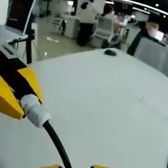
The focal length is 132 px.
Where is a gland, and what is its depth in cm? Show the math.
Location: (34, 109)
Endpoints: (26, 116), (42, 104)
Size in pixels = sqrt((42 - 26)^2 + (116 - 104)^2) = 20 px
True size ≈ 1.7 cm
Depth = focal length * true size / size in pixels = 132 * 1.7 / 20 = 11.2 cm
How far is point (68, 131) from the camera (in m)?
0.357
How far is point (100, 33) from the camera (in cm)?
263.5
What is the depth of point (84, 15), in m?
2.869
